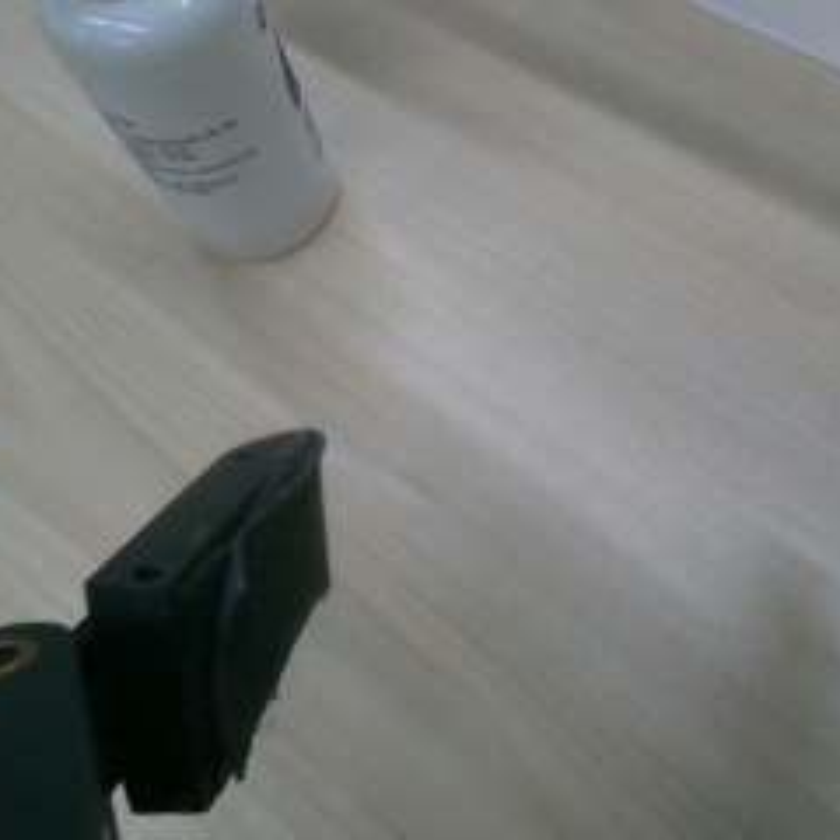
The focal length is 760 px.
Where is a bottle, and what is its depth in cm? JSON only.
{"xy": [197, 117], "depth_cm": 11.3}
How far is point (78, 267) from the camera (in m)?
0.148
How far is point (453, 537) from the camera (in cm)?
12.4
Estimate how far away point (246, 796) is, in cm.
11.1
